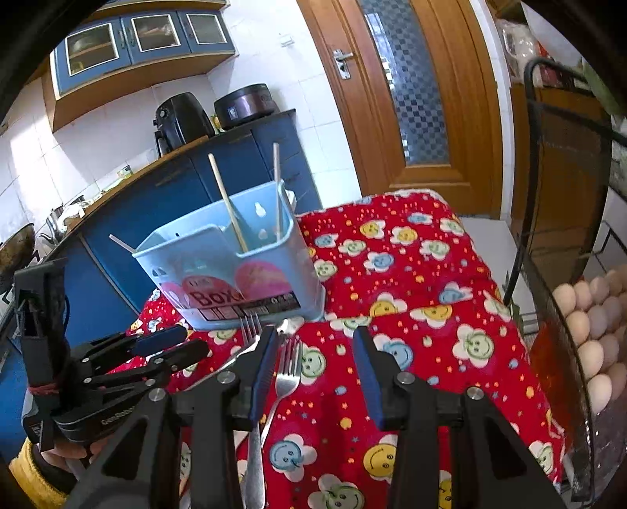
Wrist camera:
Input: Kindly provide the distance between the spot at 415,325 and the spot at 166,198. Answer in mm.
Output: about 775 mm
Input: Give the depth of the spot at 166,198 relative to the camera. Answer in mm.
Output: about 642 mm
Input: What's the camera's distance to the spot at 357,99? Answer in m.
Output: about 0.987 m
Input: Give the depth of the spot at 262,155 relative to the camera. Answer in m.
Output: about 1.026 m
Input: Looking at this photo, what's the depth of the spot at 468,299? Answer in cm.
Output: about 19.2 cm
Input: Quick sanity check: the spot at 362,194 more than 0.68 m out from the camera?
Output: yes
